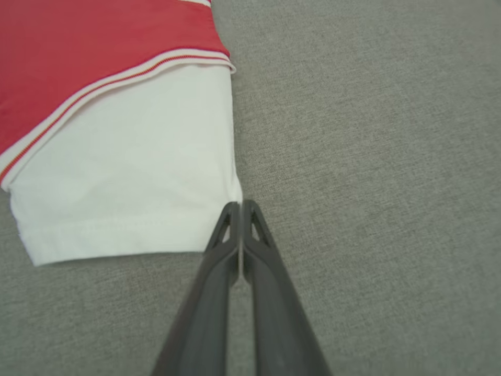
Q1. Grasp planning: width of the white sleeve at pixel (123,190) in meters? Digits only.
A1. 0.120

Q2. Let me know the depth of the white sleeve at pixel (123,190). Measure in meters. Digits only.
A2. 0.138

